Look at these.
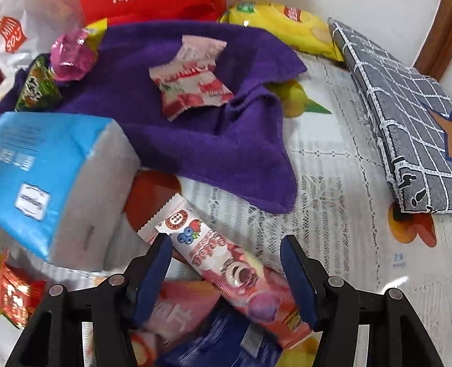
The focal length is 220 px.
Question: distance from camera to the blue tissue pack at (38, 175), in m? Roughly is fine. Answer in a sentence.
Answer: From where the picture was taken, the blue tissue pack at (38, 175) is about 0.08 m away.

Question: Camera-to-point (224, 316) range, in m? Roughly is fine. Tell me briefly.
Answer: From the lens, point (224, 316) is about 0.09 m away.

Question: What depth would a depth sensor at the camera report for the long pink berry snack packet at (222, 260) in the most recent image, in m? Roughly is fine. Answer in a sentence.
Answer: The camera depth at the long pink berry snack packet at (222, 260) in the most recent image is 0.10 m.

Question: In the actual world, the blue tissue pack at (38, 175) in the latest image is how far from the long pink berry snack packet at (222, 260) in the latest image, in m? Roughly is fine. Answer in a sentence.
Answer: From the blue tissue pack at (38, 175) in the latest image to the long pink berry snack packet at (222, 260) in the latest image it is 0.11 m.

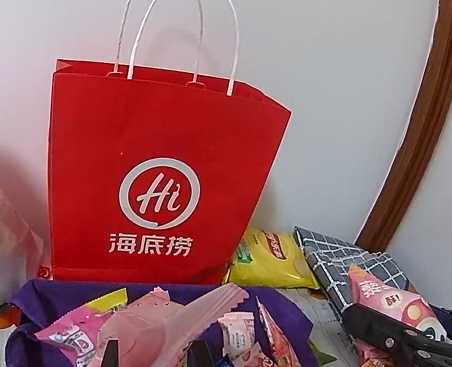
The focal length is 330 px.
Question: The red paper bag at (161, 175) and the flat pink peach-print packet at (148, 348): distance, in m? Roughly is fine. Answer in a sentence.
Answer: Measured point to point, the red paper bag at (161, 175) and the flat pink peach-print packet at (148, 348) are 0.22 m apart.

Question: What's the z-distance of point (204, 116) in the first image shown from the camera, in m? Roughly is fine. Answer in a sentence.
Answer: From the lens, point (204, 116) in the first image shown is about 0.17 m away.

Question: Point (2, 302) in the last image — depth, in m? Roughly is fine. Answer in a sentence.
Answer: Measured from the camera, point (2, 302) in the last image is 0.29 m away.

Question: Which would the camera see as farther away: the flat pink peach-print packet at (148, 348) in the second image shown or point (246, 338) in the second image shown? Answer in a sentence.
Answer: Between the flat pink peach-print packet at (148, 348) in the second image shown and point (246, 338) in the second image shown, the object deeper in the scene is point (246, 338) in the second image shown.

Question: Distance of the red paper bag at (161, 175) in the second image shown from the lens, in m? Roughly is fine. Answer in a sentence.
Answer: The distance between the lens and the red paper bag at (161, 175) in the second image shown is 0.32 m.

